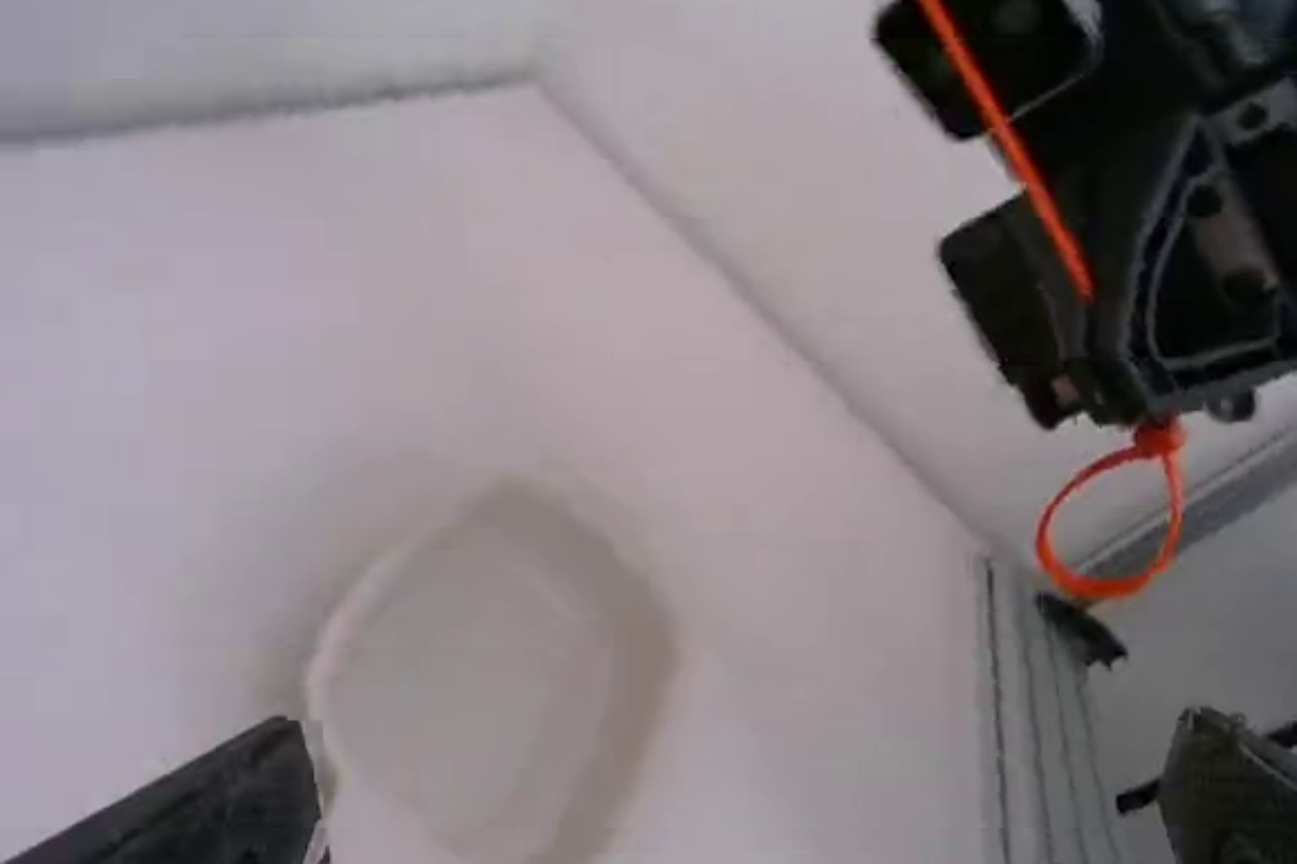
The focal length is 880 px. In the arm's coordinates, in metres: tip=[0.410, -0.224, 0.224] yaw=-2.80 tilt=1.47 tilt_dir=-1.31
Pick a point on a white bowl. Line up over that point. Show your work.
White bowl: at (497, 703)
Spot straight below the gripper: below the picture
Gap right in the picture ≈ 0.060 m
Gap up in the picture ≈ 0.198 m
Picture right, in the arm's axes = (cos(yaw), sin(yaw)) = (cos(-2.80), sin(-2.80)) = (-0.942, -0.335)
Picture up, in the arm's axes = (-sin(yaw), cos(yaw)) = (0.335, -0.942)
Move = gap right * picture right + gap up * picture up = 0.060 * (-0.942, -0.335) + 0.198 * (0.335, -0.942) = (0.010, -0.207) m
Goal = tip + move = (0.410, -0.224) + (0.010, -0.207) = (0.420, -0.431) m
Distance to move = sqrt(0.010^2 + (-0.207)^2) = 0.207 m
Lined up before the move (within 0.02 m)? 0.207 >= 0.02, so no
